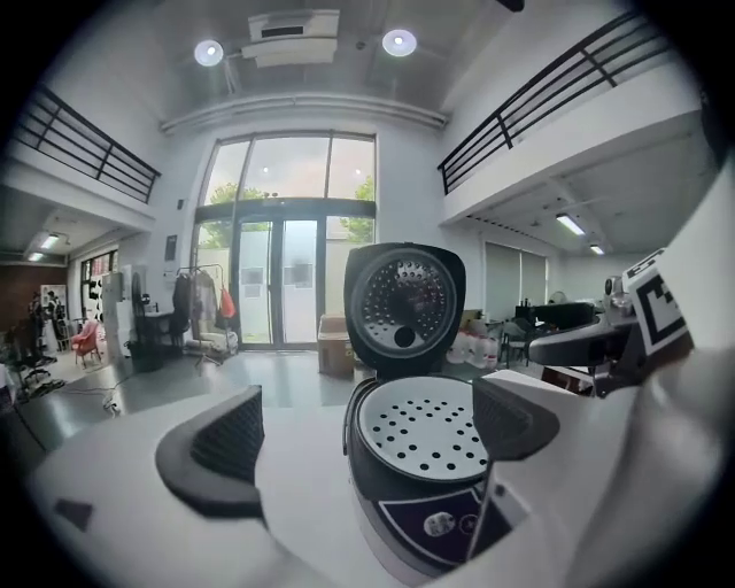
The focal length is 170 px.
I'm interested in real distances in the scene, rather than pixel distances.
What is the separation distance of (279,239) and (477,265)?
12.766ft

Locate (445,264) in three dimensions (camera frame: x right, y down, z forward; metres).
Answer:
(0.156, -0.070, 0.344)

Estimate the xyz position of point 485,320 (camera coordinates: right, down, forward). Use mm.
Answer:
(2161, 441, 2918)

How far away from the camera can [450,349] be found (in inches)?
96.26

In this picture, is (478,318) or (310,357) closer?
(310,357)

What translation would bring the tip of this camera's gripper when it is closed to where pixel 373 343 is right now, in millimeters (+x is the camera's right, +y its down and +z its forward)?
(-2, 42, 239)

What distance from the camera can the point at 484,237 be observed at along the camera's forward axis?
3.29 m

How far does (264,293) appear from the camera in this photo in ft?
8.98

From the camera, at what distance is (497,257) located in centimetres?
343.9

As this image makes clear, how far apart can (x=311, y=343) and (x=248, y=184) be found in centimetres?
327.6

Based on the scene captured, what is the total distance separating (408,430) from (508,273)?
15.470 ft

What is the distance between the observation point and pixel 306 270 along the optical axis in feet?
9.49

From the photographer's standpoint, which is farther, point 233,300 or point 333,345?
point 233,300

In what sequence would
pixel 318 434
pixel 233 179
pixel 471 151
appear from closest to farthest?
1. pixel 318 434
2. pixel 471 151
3. pixel 233 179

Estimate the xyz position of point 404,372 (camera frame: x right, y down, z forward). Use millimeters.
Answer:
(74, 165, 359)

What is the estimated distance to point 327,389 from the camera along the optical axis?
1.82m

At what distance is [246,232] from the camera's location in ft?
8.49

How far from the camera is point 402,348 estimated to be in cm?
36.5

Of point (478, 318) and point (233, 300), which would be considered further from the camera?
point (478, 318)

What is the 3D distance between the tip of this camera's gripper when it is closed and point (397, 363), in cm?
26.6

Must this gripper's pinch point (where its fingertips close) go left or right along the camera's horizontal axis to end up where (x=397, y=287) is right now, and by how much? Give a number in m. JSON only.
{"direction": "right", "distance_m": 0.047}

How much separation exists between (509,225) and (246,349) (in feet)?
19.65

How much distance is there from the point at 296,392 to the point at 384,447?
6.304 feet

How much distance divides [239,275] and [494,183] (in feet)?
13.62

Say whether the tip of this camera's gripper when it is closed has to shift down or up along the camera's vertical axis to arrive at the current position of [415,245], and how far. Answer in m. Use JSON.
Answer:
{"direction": "up", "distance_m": 0.159}

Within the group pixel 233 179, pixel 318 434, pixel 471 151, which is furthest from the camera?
pixel 233 179

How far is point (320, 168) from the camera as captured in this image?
2.81 meters
